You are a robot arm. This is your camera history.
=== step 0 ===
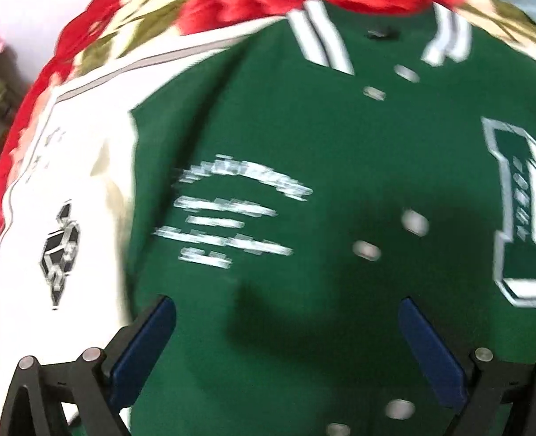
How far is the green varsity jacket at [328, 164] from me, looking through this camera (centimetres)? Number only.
17.6

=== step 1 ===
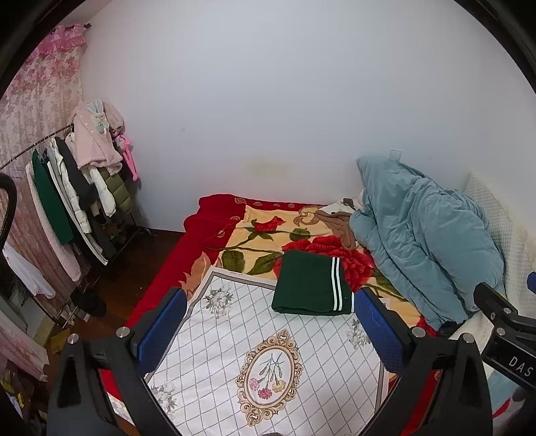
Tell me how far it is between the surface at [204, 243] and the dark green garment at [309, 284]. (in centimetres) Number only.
58.6

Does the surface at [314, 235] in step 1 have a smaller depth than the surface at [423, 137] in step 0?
No

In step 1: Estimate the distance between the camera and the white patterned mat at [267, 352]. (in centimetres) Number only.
58.1

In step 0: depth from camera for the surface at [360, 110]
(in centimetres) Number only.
18.2

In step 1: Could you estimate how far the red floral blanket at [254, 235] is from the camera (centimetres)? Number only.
111.3

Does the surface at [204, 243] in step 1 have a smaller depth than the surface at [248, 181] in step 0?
No

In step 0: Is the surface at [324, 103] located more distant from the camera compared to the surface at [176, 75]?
No

